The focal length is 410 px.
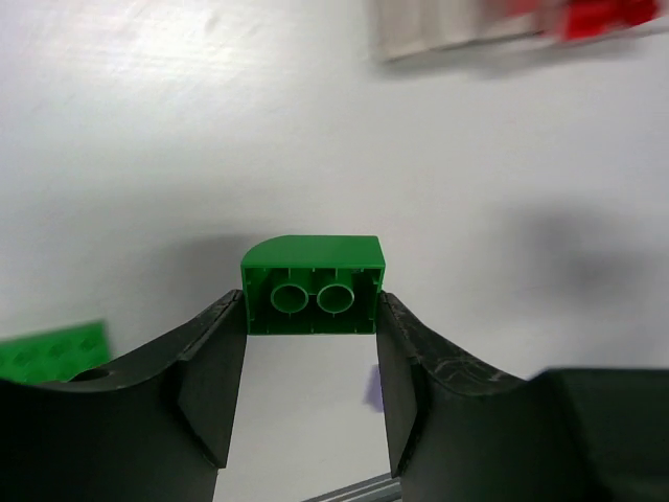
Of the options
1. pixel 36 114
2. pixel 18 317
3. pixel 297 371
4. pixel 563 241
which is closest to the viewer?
pixel 36 114

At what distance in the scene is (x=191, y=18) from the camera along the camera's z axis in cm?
21.3

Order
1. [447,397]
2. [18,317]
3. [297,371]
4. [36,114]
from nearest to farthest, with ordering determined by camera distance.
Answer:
1. [447,397]
2. [36,114]
3. [18,317]
4. [297,371]

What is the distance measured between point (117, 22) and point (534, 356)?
1.361ft

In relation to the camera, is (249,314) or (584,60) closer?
(249,314)

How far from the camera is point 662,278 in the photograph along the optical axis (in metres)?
0.427

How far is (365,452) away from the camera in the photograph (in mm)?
347

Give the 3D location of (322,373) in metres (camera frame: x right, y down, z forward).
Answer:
(-0.003, 0.089, 0.308)

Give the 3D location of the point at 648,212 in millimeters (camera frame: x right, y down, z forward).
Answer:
(309, -41, 390)

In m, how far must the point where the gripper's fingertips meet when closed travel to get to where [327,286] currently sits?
0.018

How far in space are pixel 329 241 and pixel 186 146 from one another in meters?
0.126

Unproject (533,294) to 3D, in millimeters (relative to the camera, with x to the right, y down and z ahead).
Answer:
(185, 35, 365)

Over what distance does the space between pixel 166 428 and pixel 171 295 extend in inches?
7.56

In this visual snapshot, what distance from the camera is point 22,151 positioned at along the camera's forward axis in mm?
204

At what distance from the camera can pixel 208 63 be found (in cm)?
22.2

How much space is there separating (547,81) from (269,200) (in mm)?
229

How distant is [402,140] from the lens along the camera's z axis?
27.7 centimetres

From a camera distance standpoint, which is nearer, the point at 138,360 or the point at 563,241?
the point at 138,360

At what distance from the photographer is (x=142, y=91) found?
0.705 feet

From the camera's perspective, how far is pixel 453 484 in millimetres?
63

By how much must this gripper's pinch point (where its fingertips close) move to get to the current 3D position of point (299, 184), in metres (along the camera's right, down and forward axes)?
(-0.012, -0.061, 0.111)

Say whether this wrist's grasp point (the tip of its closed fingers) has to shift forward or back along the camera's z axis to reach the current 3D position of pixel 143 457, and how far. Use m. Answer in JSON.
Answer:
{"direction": "back", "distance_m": 0.084}

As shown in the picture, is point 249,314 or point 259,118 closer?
point 249,314

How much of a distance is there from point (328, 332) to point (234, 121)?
0.146m

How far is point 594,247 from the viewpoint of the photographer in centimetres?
37.6

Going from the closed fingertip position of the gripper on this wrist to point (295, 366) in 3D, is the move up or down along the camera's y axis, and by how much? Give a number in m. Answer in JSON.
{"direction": "down", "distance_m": 0.064}

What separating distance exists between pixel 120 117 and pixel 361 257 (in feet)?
0.524
